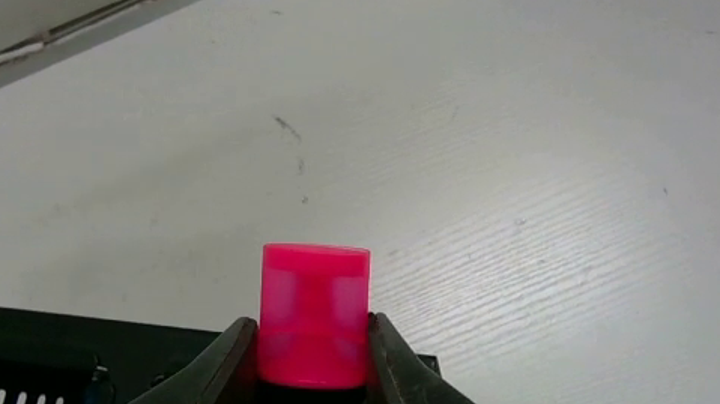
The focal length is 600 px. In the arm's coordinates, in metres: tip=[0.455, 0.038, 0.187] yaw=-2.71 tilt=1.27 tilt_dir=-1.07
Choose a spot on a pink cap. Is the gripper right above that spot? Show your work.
Pink cap: at (316, 314)
Going straight down, the gripper lands at: (314, 328)
Offset right in the image ~ 0.005 m
Offset up in the image ~ -0.001 m
Image right, in the arm's axes = (cos(yaw), sin(yaw)) = (cos(-2.71), sin(-2.71)) = (-0.908, -0.418)
Image up, in the arm's axes = (-sin(yaw), cos(yaw)) = (0.418, -0.908)
Move = offset right * image right + offset up * image up = 0.005 * (-0.908, -0.418) + (-0.001) * (0.418, -0.908) = (-0.005, -0.001) m
New position = tip + move = (0.455, 0.038) + (-0.005, -0.001) = (0.450, 0.037) m
Length of the move = sqrt((-0.005)**2 + (-0.001)**2) = 0.005 m
Lined up (within 0.02 m)? 0.005 < 0.02, so yes
